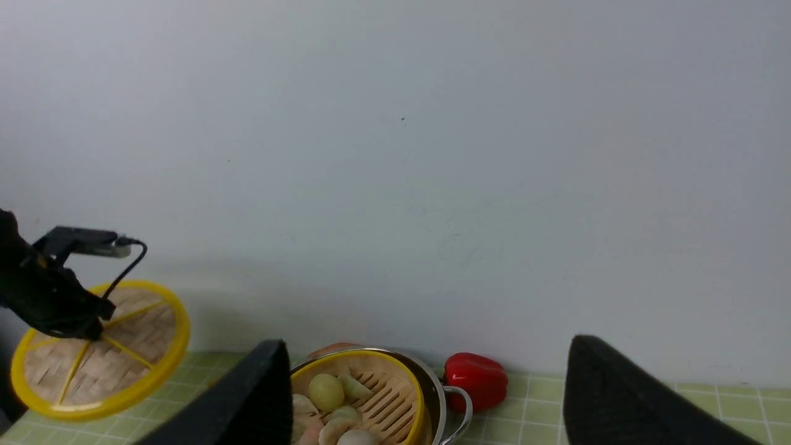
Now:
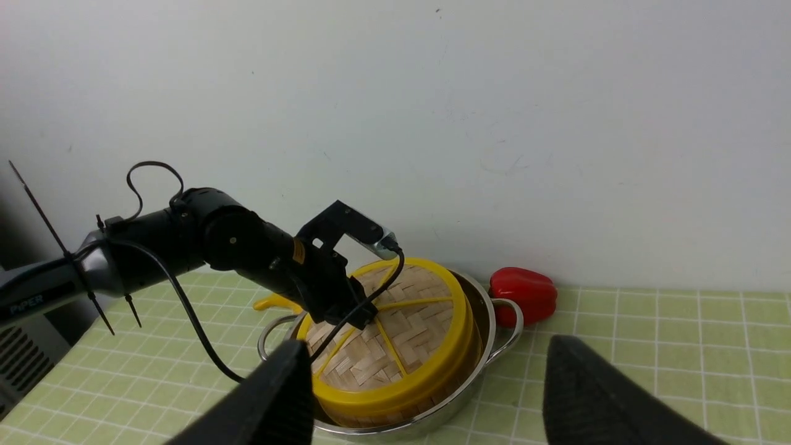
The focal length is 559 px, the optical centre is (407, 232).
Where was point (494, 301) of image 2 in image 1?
[446, 388]
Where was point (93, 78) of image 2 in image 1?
[70, 156]
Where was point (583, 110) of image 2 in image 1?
[530, 211]
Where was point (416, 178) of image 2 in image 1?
[378, 264]
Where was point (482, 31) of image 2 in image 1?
[442, 139]
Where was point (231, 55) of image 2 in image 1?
[209, 144]
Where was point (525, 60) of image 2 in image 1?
[479, 166]
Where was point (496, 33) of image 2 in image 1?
[454, 141]
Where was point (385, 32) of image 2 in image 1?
[355, 133]
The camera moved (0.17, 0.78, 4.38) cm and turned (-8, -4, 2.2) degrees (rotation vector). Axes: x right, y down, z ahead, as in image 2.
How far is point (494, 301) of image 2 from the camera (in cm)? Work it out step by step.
In image 1: (446, 388)
Lens distortion: small
Without the rotation = (446, 388) rotated by (8, 4, -2.2) degrees = (488, 305)
Disparity in x = 488 − 494 = -6 px, too small to triangulate
Estimated depth ≈ 72.3 cm
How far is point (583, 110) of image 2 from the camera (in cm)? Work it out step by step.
In image 1: (530, 211)
Lens distortion: small
Without the rotation = (530, 211) rotated by (8, 4, -2.2) degrees = (572, 125)
Disparity in y = 125 − 110 = 15 px
Pixels from centre = 125 − 232 = -107 px
Depth = (focal length × move down − pixels from centre × move ahead) / disparity = (559 × 0.78 − (-107) × 4.38) / 15 = (436.02 − (-468.66)) / 15 = 904.68 / 15 = 60.3 cm
